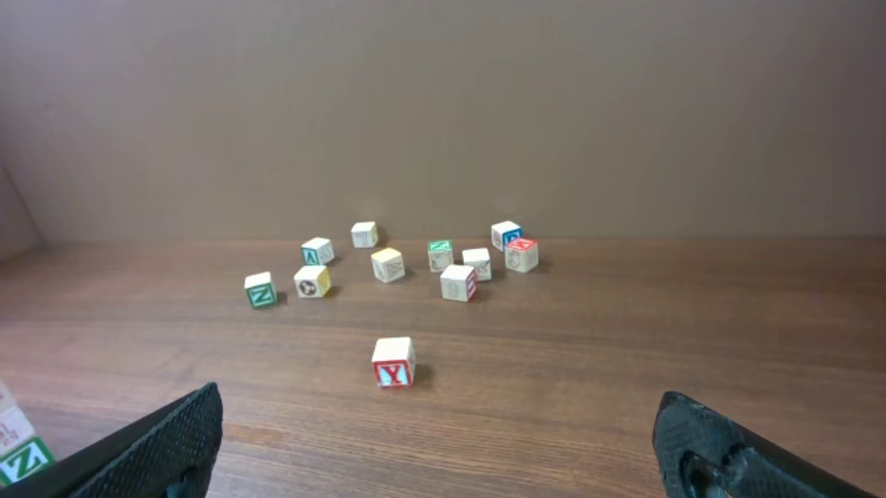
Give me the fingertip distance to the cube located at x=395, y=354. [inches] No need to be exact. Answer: The cube located at x=395, y=354 is 12 in away.
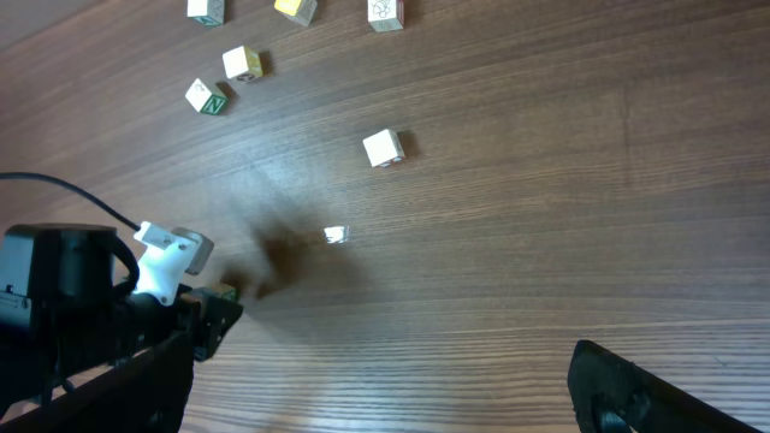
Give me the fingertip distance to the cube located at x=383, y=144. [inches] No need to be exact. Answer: The cube located at x=383, y=144 is 13 in away.
